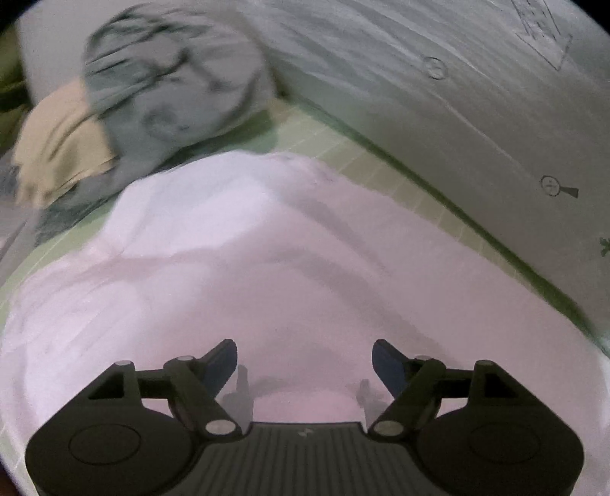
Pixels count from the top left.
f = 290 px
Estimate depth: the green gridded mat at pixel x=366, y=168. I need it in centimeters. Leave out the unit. 38.4
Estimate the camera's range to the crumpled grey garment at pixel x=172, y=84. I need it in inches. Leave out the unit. 8.7
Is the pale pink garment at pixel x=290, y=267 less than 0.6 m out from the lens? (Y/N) Y
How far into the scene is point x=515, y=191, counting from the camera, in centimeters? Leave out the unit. 27.3
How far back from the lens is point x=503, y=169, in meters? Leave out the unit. 0.265
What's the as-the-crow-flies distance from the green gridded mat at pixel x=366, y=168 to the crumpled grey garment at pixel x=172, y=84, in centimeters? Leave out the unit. 28.4
